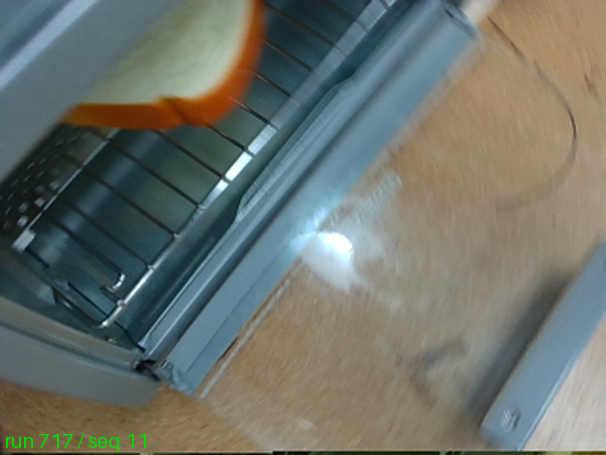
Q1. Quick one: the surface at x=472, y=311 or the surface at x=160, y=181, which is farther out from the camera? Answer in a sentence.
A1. Of the two, the surface at x=160, y=181 and the surface at x=472, y=311, the farther is the surface at x=472, y=311.

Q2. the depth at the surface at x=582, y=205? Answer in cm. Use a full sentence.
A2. The distance between the camera and the surface at x=582, y=205 comes out to 38.7cm.

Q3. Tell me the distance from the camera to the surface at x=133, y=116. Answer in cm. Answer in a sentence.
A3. The distance from the camera to the surface at x=133, y=116 is 28.3cm.

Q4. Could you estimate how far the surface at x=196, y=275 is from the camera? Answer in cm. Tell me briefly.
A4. The surface at x=196, y=275 appears at a camera distance of 31.4cm.

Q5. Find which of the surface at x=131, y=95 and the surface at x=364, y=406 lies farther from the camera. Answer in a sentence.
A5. Of the two, the surface at x=131, y=95 and the surface at x=364, y=406, the farther is the surface at x=364, y=406.

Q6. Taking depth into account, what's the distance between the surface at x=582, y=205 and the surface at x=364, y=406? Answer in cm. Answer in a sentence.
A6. Measured point to point, the surface at x=582, y=205 and the surface at x=364, y=406 are 19.5cm apart.

